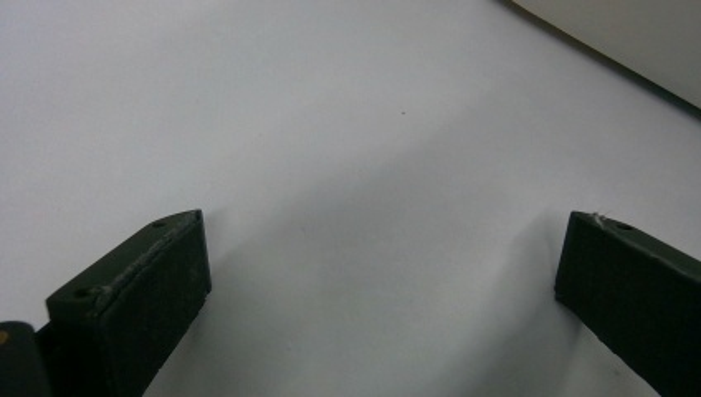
Where along the depth axis is the surface at 478,291, counting from the camera? I need it in cm. Answer: approx. 9.0 centimetres
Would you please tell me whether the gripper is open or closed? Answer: It is open.
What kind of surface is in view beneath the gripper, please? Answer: A plain, pale grey surface
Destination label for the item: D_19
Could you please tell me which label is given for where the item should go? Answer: The item should go to D_19.
How far does the surface at 485,315 lie from the point of view of this shot? I need it in cm. Answer: approx. 9.5 centimetres
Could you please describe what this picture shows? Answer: Two dark gripper fingers are spread apart over a plain, pale grey surface, with the edge of a light-coloured object in the top right corner.
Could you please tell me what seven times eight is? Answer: Fifty-six
Need depth of the point near 629,40 from the camera. I need it in cm. Answer: approx. 11.8 centimetres
